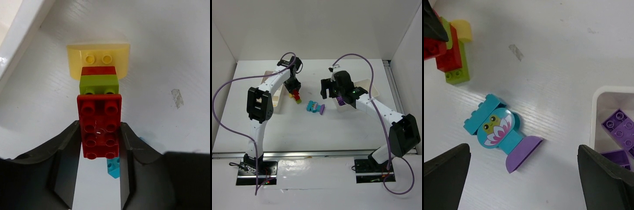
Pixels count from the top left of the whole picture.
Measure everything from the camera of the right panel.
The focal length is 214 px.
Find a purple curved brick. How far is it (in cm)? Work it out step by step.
Location: (523, 150)
Edges: (506, 168), (535, 136)
Size in the image = √((535 - 506)² + (168 - 136)²) = 43 px
Actual size ≈ 5.8 cm
Depth = focal length × actual size / size in the image = 214 × 5.8 / 43 = 28.9 cm
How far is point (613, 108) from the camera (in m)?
0.282
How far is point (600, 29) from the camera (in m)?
0.309
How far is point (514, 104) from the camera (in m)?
0.326
